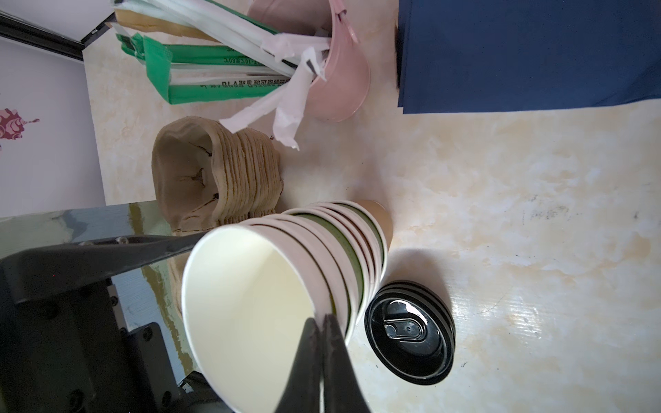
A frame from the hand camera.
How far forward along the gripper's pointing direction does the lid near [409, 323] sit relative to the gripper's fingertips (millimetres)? 109 mm.
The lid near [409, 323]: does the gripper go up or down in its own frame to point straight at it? Down.
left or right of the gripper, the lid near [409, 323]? Right.
